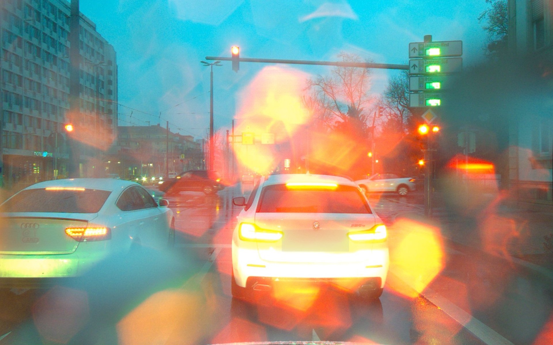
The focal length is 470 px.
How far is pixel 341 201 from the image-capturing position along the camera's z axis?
194 inches

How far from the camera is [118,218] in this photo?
5.61 metres

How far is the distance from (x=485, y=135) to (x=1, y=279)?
15.1 meters

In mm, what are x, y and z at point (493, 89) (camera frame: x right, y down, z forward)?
(7197, -2597, 15761)

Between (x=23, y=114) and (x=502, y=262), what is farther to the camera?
(x=23, y=114)

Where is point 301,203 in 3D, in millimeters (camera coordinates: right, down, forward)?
(213, 338, 4880)

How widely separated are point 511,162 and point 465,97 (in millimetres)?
2586

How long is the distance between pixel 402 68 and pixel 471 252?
8700mm

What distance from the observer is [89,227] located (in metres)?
5.10

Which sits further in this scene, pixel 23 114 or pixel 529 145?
pixel 23 114

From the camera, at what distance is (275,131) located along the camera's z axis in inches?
2728

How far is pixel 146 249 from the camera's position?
6287 millimetres

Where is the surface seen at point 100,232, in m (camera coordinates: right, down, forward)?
(-1.99, 0.67, 5.14)

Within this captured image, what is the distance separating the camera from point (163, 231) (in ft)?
24.7

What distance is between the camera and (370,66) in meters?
16.6

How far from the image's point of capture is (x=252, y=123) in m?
69.1

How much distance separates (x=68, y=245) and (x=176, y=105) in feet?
146

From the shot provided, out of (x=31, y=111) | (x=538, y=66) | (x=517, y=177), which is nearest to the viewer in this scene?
(x=538, y=66)

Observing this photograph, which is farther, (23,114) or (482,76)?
(23,114)

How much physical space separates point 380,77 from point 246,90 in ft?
175

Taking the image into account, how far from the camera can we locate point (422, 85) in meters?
16.4

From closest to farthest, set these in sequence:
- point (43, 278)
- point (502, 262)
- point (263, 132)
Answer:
point (43, 278), point (502, 262), point (263, 132)

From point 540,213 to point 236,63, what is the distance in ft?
38.2
